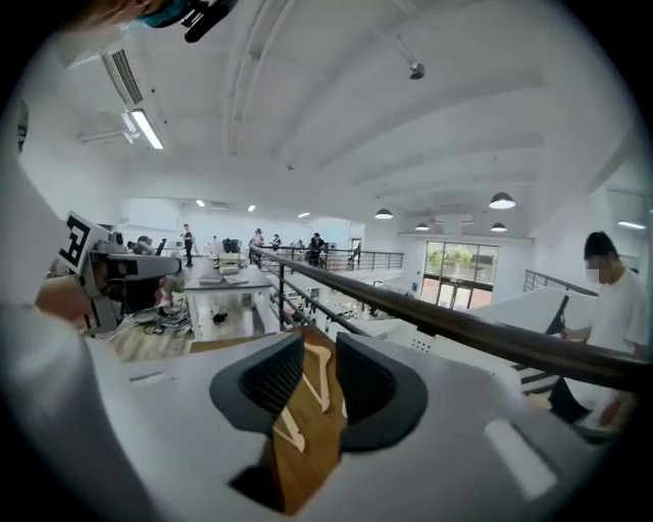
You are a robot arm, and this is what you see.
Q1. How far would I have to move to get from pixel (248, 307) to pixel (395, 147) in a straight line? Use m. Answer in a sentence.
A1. I get 4.70 m.

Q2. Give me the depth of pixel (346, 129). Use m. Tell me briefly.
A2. About 2.75 m from the camera.

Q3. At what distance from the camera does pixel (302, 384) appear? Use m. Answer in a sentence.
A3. It's about 0.41 m away.

